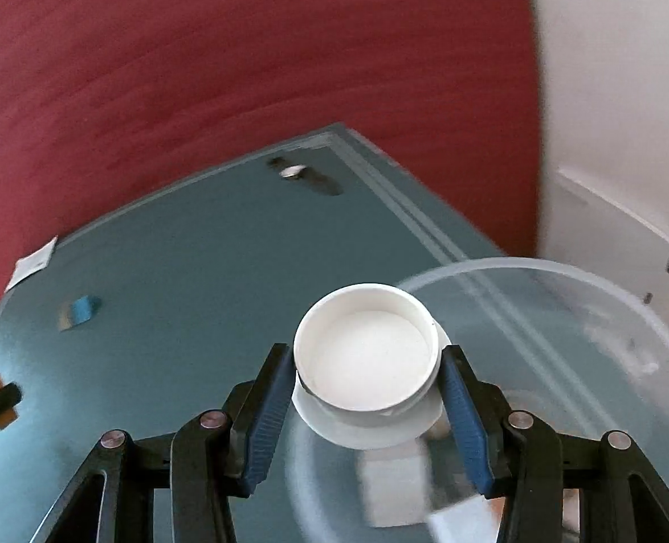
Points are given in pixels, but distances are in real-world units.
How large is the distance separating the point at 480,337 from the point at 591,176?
0.71 m

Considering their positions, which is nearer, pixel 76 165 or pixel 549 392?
pixel 549 392

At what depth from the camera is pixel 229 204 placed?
0.46 m

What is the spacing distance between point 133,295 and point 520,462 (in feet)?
1.31

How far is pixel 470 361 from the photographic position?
207mm

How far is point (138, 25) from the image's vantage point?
0.42 m

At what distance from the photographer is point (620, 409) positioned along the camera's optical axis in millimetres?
147

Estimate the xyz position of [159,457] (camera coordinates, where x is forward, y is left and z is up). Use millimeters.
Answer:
(71, 44, -46)

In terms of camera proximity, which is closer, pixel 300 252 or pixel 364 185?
pixel 300 252

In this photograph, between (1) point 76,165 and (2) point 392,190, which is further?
(1) point 76,165

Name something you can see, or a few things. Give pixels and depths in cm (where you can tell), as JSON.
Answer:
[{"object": "white round cup", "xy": [368, 356], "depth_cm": 11.8}, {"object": "clear bowl", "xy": [661, 332]}]

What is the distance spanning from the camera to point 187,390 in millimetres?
240

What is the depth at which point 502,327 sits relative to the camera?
0.721ft

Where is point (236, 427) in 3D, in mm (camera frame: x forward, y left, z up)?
(78, 24, -38)

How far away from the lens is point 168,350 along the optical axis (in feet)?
0.91

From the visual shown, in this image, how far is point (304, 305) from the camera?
28.3cm

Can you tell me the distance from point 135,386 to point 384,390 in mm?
239

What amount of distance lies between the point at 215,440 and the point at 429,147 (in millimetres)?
725
